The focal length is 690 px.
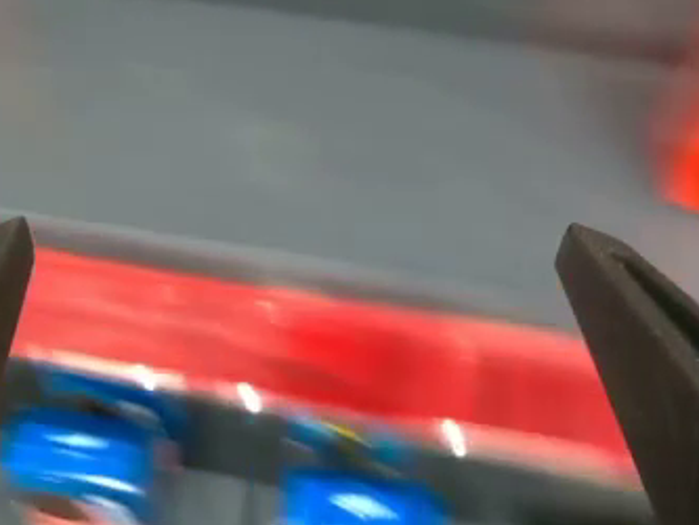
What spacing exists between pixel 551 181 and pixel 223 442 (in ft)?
1.34

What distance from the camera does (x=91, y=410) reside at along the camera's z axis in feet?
1.46

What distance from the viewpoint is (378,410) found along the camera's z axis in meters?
0.21

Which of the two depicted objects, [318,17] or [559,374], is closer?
[559,374]

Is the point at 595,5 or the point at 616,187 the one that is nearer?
the point at 616,187

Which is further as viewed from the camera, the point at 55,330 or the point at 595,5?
the point at 595,5

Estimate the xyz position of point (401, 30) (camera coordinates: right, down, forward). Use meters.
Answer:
(0.020, -0.093, 0.285)

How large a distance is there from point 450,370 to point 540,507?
16.90 inches

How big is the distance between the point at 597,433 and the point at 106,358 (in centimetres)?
14.8

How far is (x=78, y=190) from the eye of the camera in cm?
20.8

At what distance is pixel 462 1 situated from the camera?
30.4 cm

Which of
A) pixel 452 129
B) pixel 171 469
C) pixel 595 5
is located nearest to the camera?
pixel 452 129

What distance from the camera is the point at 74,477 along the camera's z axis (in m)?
0.42

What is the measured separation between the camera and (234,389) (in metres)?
0.21

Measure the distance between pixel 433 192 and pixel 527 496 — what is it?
43.0cm

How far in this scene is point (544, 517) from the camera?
0.58m

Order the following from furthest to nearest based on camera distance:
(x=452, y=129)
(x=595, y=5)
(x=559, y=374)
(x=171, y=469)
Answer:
1. (x=171, y=469)
2. (x=595, y=5)
3. (x=452, y=129)
4. (x=559, y=374)

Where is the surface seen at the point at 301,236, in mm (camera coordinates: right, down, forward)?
(-15, -8, 209)

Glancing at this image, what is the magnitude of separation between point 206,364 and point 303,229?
0.05 m

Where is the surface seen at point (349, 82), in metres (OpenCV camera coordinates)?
(-0.001, -0.066, 0.259)

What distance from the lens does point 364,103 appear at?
0.25m

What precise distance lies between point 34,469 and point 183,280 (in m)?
0.29

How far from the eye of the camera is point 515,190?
0.766 ft
